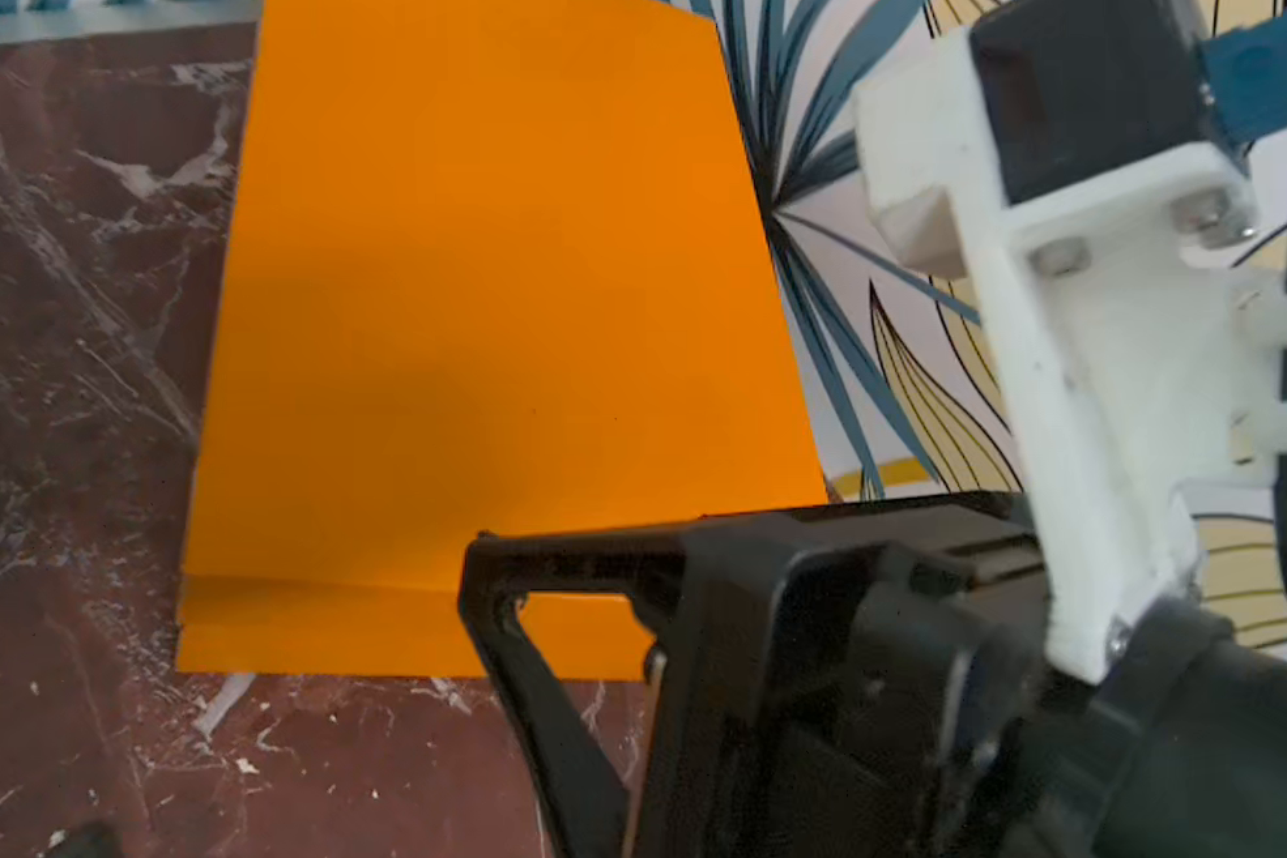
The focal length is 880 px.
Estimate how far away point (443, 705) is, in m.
0.387
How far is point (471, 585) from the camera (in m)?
0.175
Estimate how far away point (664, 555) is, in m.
0.131
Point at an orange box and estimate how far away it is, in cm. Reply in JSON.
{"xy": [505, 353], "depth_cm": 34.5}
